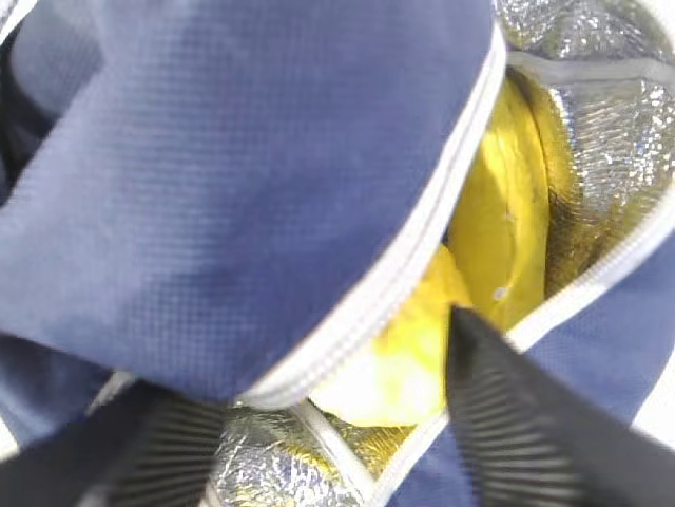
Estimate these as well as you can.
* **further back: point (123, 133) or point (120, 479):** point (123, 133)
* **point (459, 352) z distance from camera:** 9.9 cm
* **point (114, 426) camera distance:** 7.4 cm
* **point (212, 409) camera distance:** 9.3 cm
